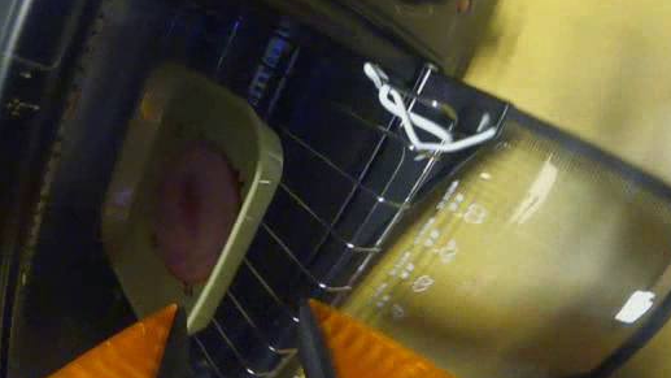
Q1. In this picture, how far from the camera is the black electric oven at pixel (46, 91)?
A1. 8.0 centimetres

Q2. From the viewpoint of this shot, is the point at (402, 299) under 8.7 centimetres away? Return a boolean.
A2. false

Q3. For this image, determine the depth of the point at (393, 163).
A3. 16.0 centimetres

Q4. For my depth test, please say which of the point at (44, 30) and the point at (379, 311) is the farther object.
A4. the point at (379, 311)

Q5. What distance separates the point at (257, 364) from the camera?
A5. 20.0 centimetres

